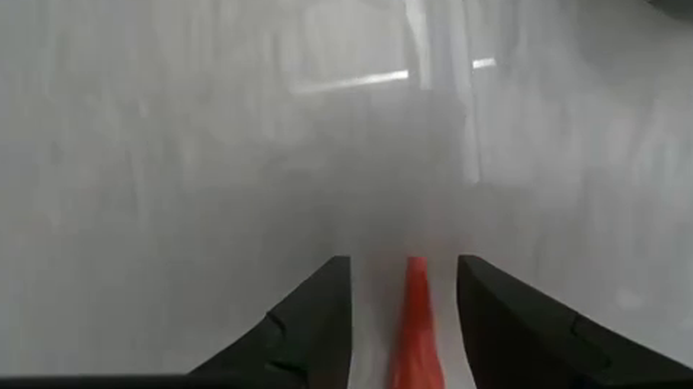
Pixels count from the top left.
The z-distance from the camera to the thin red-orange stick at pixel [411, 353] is 11.4 centimeters.
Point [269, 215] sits 11.5 centimeters from the camera.
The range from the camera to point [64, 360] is 12.0 centimeters.
